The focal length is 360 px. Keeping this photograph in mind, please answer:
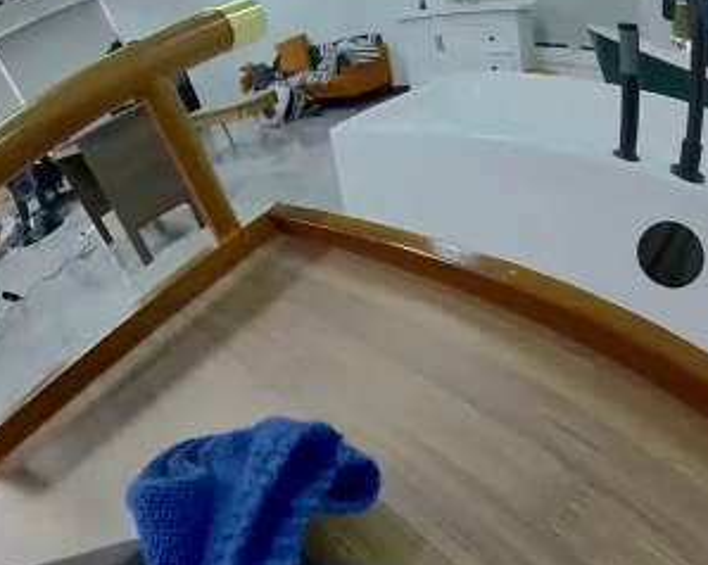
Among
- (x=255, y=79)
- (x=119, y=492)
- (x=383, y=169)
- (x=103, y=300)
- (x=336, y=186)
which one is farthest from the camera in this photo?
(x=255, y=79)

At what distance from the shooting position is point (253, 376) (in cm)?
14.9

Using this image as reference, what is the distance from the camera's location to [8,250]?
269.4cm

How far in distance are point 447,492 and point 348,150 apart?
0.85 m

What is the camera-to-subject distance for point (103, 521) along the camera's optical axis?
9.6 cm

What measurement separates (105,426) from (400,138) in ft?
2.51

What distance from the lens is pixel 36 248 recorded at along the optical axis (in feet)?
8.49

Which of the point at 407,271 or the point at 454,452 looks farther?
the point at 407,271

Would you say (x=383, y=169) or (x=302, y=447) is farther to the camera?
(x=383, y=169)

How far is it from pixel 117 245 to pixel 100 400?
2.43 m

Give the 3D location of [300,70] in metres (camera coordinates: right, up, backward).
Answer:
(-0.443, 2.395, -3.987)

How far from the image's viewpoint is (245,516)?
2.50 inches

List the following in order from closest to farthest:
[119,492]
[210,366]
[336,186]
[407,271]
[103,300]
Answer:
[119,492]
[210,366]
[407,271]
[103,300]
[336,186]

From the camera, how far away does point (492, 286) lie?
0.16 m

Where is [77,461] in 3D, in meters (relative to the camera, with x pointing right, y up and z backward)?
(-0.124, -0.081, -0.118)

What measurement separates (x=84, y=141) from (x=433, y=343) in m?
1.80

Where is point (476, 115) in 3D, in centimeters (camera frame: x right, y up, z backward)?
(26.7, 34.8, -79.8)

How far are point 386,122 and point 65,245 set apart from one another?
290.8cm

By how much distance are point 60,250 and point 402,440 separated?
327.6 cm

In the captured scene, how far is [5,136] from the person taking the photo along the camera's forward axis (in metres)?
0.12

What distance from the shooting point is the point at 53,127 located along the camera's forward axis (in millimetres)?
134

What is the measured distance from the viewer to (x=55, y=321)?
4.913 ft

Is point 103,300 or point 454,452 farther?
point 103,300
